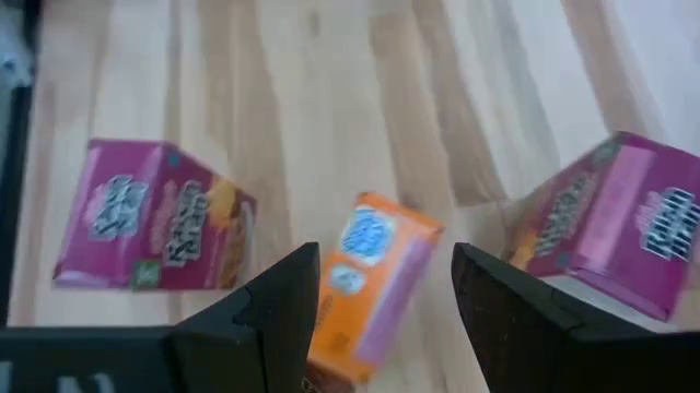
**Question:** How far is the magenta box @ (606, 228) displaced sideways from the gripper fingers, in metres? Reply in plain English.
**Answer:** From here, 0.093 metres right.

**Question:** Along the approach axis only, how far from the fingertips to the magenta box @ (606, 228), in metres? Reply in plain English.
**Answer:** Looks like 0.035 metres.

